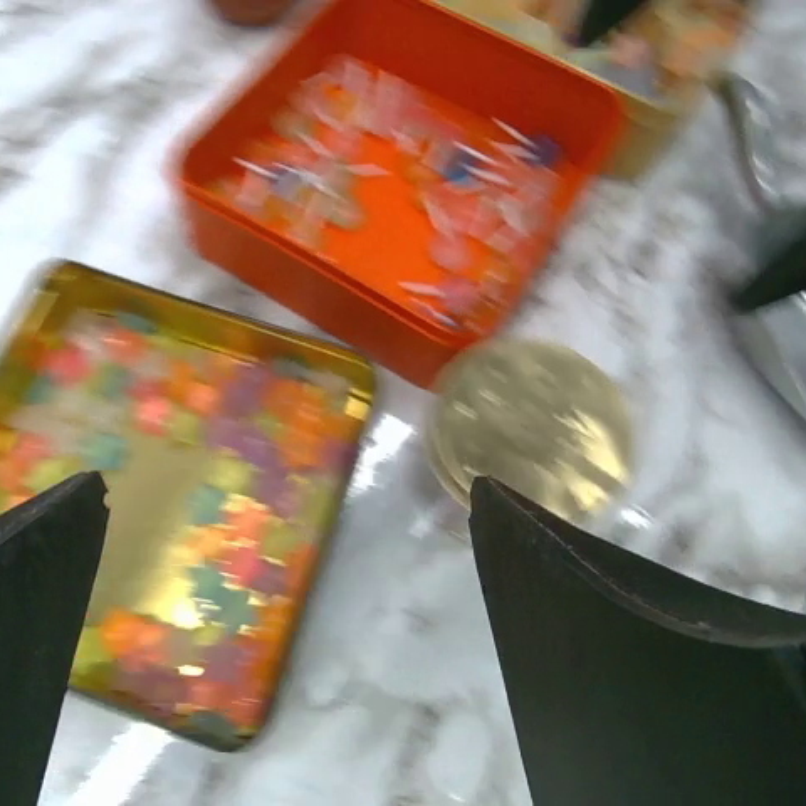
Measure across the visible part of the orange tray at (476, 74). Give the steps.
Actual size ~ 19.3 cm
Edges: (254, 79), (545, 257)
Apparent size = sqrt((545 - 254)**2 + (257 - 79)**2) = 341 px
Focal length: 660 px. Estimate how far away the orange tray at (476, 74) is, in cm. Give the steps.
Depth = focal length * actual size / apparent size = 660 * 19.3 / 341 = 37.4 cm
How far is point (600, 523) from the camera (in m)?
0.322
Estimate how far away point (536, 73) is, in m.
0.365
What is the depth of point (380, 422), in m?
0.341
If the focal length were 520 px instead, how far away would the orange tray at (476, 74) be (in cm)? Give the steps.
Depth = focal length * actual size / apparent size = 520 * 19.3 / 341 = 29.4 cm
